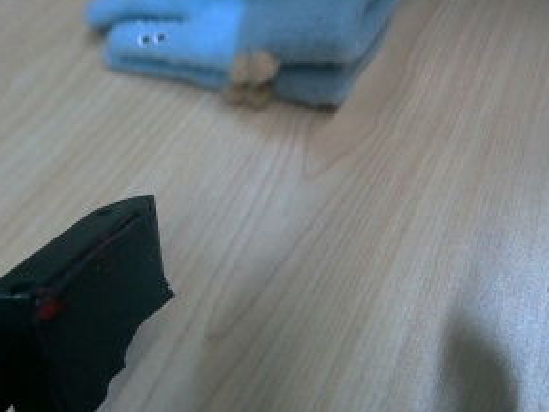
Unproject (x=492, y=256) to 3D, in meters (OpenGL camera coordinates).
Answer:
(0.065, -0.015, -0.118)

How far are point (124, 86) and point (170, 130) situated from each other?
33 mm

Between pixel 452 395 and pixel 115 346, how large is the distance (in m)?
0.079

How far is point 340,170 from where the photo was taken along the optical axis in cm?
13.9

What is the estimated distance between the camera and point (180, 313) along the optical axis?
0.118 metres

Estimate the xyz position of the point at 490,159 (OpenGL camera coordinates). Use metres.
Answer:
(0.075, 0.016, -0.136)

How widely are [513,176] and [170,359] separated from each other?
0.120m

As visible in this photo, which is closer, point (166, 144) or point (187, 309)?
point (187, 309)

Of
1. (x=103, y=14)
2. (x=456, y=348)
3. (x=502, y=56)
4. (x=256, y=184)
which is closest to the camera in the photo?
(x=456, y=348)

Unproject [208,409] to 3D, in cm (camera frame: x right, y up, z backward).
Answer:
(-1.6, -5.0, -10.5)

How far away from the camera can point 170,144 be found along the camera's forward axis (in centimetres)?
15.3

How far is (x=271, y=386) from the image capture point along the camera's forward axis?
10.6cm

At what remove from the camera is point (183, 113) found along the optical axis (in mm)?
160

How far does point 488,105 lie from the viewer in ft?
0.489

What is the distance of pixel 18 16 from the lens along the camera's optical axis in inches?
8.03

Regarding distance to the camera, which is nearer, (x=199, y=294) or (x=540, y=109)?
(x=199, y=294)

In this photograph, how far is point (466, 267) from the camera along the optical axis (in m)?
0.117

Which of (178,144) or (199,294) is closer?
(199,294)

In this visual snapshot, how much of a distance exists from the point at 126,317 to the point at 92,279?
14 millimetres

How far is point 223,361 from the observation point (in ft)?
0.362

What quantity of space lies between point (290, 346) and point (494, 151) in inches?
3.78

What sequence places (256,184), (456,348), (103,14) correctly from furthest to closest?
(103,14) > (256,184) > (456,348)

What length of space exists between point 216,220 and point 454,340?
0.078 metres
